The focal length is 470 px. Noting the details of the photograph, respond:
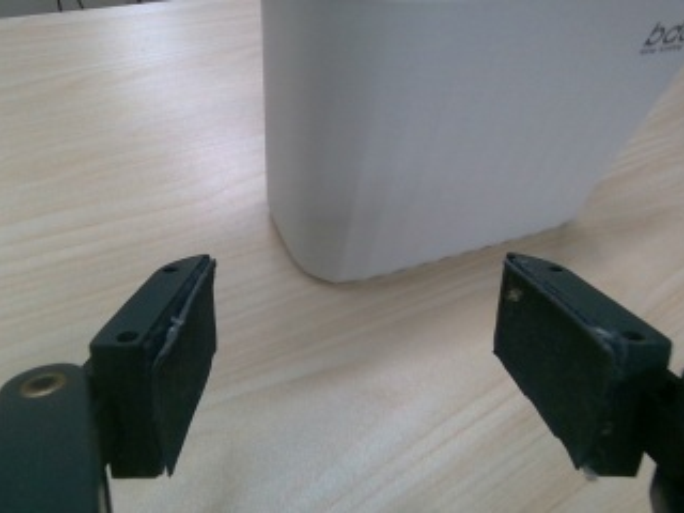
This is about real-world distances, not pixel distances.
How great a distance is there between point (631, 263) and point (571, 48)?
12.7cm

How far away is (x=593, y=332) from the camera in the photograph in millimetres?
74

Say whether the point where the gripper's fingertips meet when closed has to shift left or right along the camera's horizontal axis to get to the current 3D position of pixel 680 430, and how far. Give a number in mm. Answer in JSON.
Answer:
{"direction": "right", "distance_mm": 43}

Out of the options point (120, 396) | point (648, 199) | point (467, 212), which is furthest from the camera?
point (648, 199)

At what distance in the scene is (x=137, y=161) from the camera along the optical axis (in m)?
0.22

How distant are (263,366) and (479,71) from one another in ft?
0.38

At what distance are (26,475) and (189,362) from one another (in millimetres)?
35

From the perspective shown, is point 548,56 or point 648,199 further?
point 648,199

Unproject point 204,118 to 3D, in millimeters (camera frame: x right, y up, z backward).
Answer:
(-78, 77, -256)

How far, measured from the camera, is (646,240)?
23.5 cm

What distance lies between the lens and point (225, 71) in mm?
294

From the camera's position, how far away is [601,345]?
0.234 feet

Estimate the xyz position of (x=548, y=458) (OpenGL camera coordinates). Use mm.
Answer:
(67, -66, -155)

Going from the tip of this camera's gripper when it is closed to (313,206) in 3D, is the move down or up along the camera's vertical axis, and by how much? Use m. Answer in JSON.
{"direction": "up", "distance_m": 0.025}

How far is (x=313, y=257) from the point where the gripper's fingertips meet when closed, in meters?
0.07

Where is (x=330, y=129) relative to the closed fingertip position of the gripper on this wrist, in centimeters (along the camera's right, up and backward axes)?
(-0.6, 4.4, -1.8)

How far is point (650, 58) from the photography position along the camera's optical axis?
0.15 meters

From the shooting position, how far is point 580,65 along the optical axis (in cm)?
14.3

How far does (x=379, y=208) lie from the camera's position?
0.16 meters

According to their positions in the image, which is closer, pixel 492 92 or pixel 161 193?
pixel 492 92

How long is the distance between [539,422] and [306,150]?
0.12m

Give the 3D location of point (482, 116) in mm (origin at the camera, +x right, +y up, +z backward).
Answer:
(42, 42, -142)

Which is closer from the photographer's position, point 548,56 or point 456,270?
point 548,56

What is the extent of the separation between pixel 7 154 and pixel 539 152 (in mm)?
238

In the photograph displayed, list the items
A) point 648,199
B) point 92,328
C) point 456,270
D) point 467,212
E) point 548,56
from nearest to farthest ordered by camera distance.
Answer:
point 548,56, point 92,328, point 467,212, point 456,270, point 648,199

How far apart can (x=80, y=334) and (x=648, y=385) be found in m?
0.16

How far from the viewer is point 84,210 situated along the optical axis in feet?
0.65
